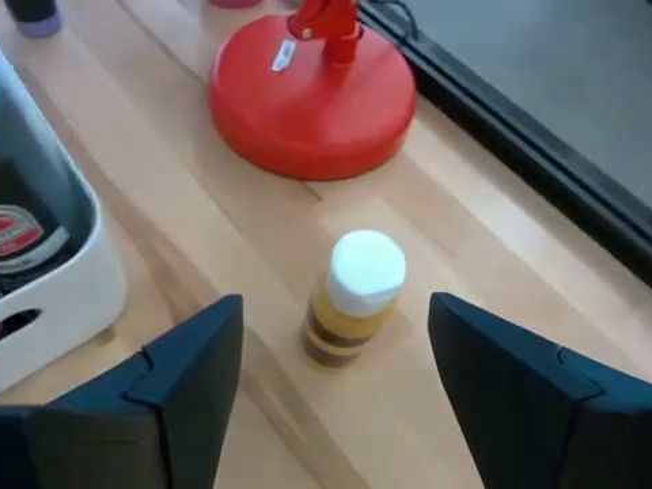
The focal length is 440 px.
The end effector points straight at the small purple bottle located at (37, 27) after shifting 21.2 cm left and 8.9 cm up.
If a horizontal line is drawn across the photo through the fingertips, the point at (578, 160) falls above it.
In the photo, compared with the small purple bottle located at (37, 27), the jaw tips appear lower.
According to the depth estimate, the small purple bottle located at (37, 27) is 32.8 cm from the camera.
